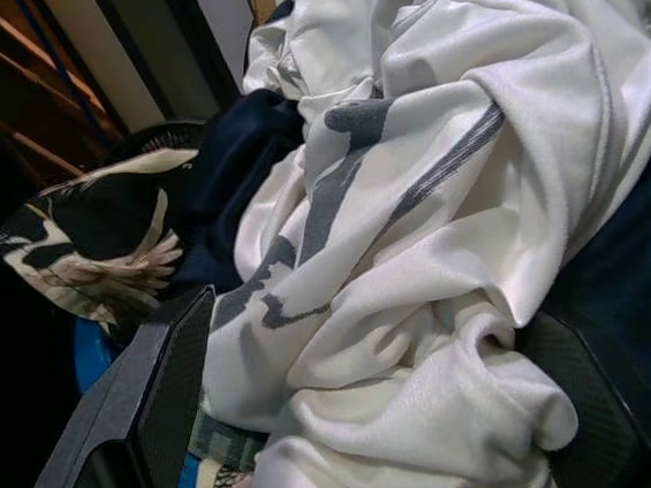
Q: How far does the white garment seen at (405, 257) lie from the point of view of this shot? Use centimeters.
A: ~9.0 centimeters
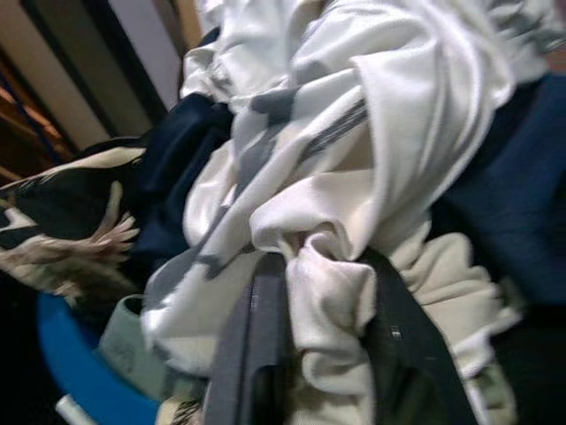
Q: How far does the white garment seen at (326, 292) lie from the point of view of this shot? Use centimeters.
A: ~7.1 centimeters
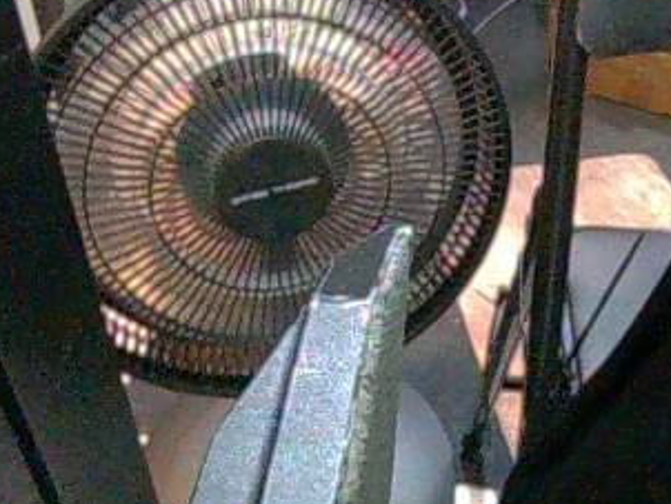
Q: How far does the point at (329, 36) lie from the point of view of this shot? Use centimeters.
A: ~57.5 centimeters
